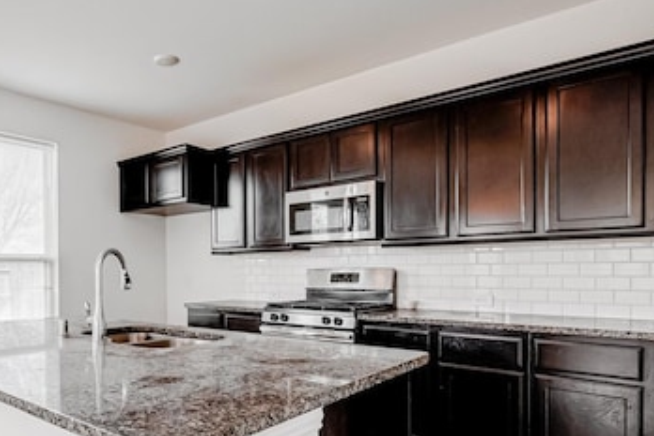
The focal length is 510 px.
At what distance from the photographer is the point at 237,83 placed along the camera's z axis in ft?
13.8

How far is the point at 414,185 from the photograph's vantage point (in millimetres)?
3553

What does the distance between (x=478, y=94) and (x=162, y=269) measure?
3.49m

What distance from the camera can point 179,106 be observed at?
4615mm

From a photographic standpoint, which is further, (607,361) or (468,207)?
(468,207)

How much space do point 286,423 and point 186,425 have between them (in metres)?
0.30

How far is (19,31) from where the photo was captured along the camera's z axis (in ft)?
9.86

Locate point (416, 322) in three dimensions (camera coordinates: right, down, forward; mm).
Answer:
(497, 634, 3111)

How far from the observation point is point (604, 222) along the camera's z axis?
2.97m

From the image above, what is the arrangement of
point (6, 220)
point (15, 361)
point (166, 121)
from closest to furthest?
1. point (15, 361)
2. point (6, 220)
3. point (166, 121)

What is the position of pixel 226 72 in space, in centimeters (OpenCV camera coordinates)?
(-81, -110, 394)

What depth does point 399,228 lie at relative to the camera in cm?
359

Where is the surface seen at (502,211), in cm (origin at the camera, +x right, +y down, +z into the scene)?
(98, -1, 326)

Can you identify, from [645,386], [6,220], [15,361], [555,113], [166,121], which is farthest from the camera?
[166,121]

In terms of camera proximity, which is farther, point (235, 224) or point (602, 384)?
point (235, 224)

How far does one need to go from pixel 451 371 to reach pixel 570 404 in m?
0.57

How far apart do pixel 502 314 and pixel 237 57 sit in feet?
8.16

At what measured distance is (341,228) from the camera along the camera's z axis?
377cm

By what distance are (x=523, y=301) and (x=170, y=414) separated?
2.87m

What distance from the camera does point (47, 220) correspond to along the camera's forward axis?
4201mm

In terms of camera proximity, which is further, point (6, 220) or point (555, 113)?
point (6, 220)

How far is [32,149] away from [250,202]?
200 cm

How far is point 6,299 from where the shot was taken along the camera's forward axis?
3.77 m
